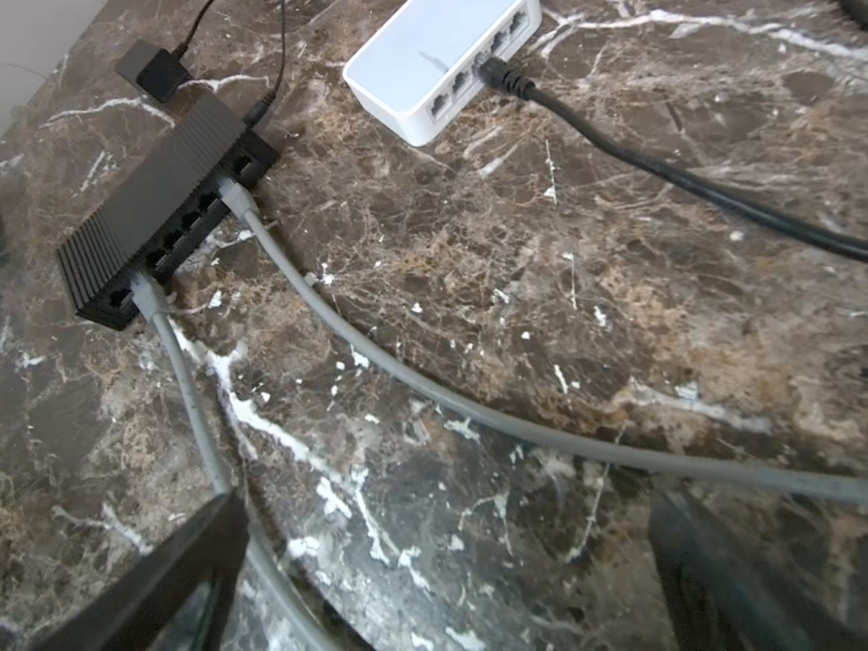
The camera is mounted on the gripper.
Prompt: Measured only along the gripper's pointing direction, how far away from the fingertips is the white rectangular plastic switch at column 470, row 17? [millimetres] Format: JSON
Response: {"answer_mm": 196}

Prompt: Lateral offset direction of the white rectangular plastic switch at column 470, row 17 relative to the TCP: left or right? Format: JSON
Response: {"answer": "right"}

